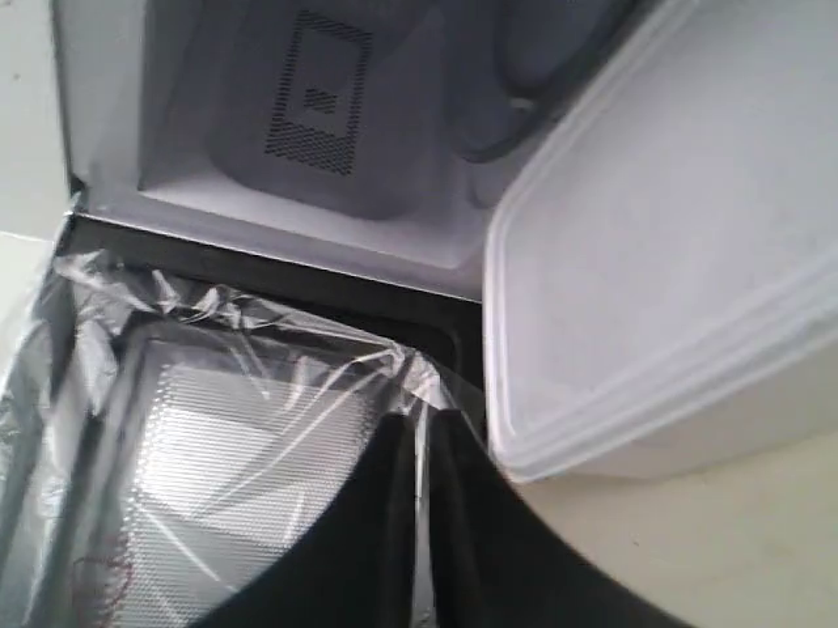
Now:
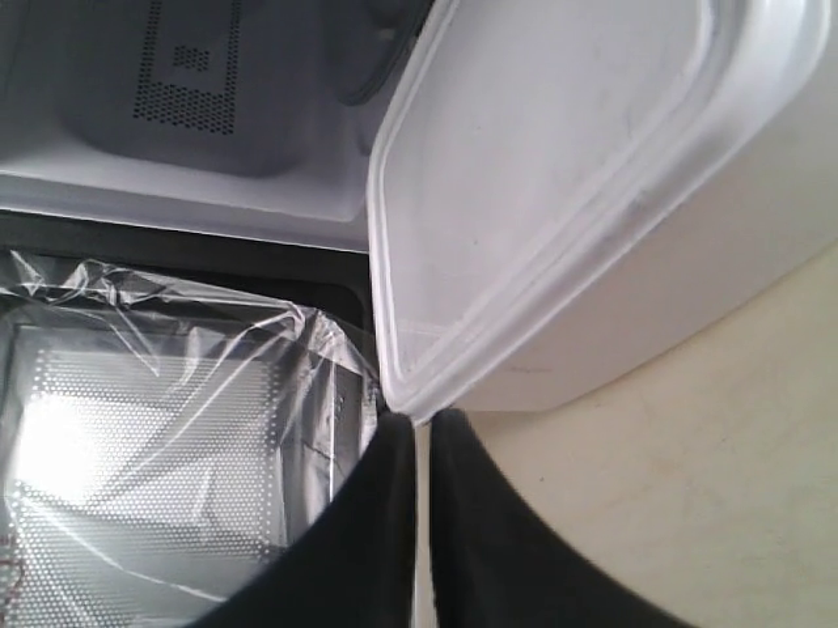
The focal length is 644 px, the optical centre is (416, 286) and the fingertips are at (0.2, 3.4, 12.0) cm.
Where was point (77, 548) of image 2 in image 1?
[181, 557]
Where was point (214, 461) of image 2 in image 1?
[308, 486]
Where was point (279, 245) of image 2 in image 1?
[384, 284]
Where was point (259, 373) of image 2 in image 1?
[356, 405]
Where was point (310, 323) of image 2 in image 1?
[408, 363]
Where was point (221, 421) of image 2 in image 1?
[319, 449]
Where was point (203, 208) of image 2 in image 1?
[319, 244]
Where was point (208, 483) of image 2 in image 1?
[301, 507]
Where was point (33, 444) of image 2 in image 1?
[150, 452]
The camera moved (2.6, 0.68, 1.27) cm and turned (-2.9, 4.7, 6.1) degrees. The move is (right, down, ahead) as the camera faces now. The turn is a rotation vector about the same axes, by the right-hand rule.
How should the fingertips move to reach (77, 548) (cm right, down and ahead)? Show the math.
In image 1: (181, 557)
Lens distortion: small
Without the rotation = (181, 557) rotated by (2.9, -4.7, -6.1) degrees = (154, 554)
Parallax in x = 154 - 77 = 77 px
Pixels from centre = 154 - 416 = -262 px
Depth = (focal length * move right - pixels from centre * move ahead) / parallax = (644 * 2.6 - (-262) * 1.27) / 77 = (1674.4 - (-332.74)) / 77 = 2007.14 / 77 = 26.1 cm
Right of the camera: about -13.6 cm
Down from the camera: about 10.5 cm
Offset = (right, down, depth) - fingertips = (-13.6, 10.5, 26.1) - (0.2, 3.4, 12.0) = (-13.8, 7.1, 14.1) cm
Would the fingertips close on that exact spot? no
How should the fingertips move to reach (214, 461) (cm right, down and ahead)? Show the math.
In image 1: (308, 486)
Lens distortion: small
Without the rotation = (308, 486) rotated by (2.9, -4.7, -6.1) degrees = (275, 467)
Parallax in x = 275 - 214 = 61 px
Pixels from centre = 275 - 416 = -141 px
Depth = (focal length * move right - pixels from centre * move ahead) / parallax = (644 * 2.6 - (-141) * 1.27) / 61 = (1674.4 - (-179.07)) / 61 = 1853.47 / 61 = 30.4 cm
Right of the camera = (x - centre x) * depth / focal length = (214 - 416) * 30.4 / 644 = -9.5 cm
Down from the camera = (y - centre y) * depth / focal length = (461 - 286) * 30.4 / 644 = 8.3 cm
Offset = (right, down, depth) - fingertips = (-9.5, 8.3, 30.4) - (0.2, 3.4, 12.0) = (-9.7, 4.9, 18.4) cm
Would the fingertips close on that exact spot? no
